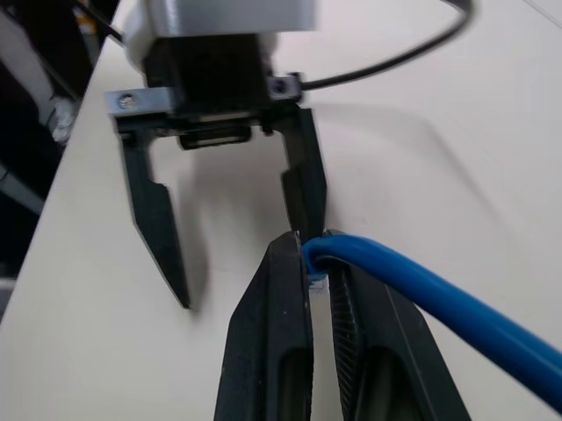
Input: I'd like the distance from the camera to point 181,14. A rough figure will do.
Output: About 0.09 m from the camera.
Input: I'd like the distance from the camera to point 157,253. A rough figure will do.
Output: About 0.14 m from the camera.
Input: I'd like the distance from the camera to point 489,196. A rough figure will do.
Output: About 0.22 m from the camera.
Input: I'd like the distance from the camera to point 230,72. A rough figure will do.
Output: About 0.13 m from the camera.
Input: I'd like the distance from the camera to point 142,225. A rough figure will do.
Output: About 0.14 m from the camera.
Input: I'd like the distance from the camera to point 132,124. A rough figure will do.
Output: About 0.13 m from the camera.
